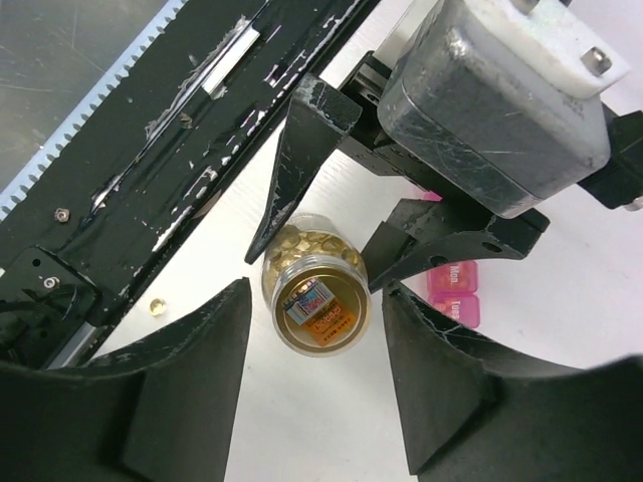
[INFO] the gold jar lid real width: 0.037m.
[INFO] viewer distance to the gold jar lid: 0.151m.
